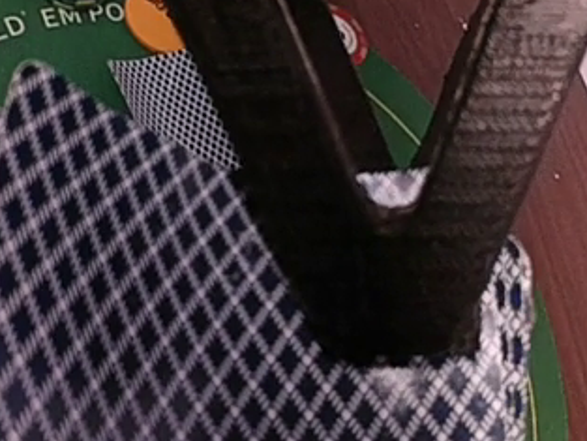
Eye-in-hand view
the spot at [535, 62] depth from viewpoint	5 centimeters
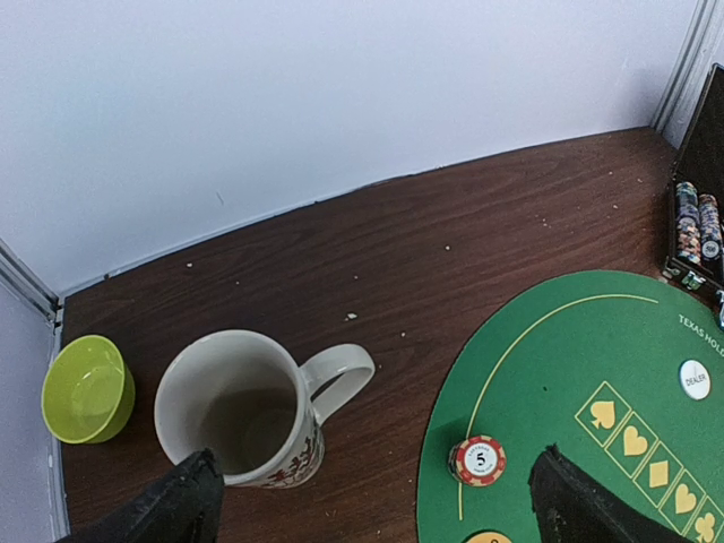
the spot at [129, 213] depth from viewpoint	39 centimeters
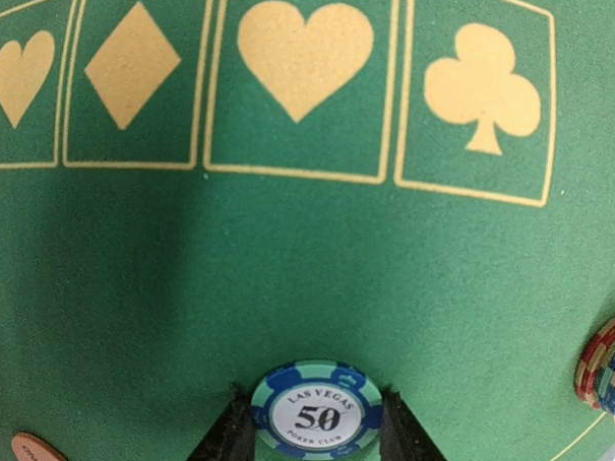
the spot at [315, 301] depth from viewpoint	8 centimeters
